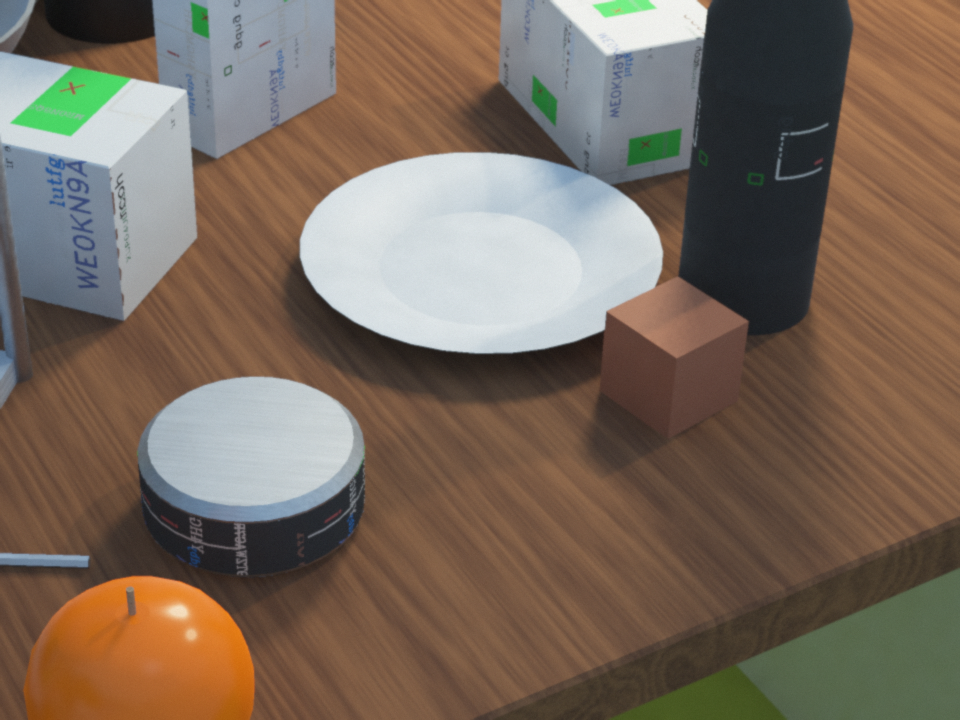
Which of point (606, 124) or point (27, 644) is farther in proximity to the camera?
point (606, 124)

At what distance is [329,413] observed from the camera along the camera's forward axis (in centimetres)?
74.9

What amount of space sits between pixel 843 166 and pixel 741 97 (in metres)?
0.199

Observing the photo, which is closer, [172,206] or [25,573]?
[25,573]

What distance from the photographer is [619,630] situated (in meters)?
0.709

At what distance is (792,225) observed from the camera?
827mm

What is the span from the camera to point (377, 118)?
3.285ft

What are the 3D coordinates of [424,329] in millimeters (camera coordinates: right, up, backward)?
(-24, 13, -834)

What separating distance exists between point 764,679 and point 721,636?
1027 mm

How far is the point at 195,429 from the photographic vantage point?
0.739m

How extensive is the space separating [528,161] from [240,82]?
14.7 cm

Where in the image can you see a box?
(608, 79)

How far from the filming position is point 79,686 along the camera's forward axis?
1.969 ft

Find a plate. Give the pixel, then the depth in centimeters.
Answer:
(479, 252), 89.7 centimeters

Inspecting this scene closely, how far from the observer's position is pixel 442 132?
3.254ft

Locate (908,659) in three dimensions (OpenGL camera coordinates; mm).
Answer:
(333, -232, -1517)

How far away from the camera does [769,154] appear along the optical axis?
0.803 m

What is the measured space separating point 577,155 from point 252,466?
309 millimetres

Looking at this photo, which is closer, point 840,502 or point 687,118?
point 840,502
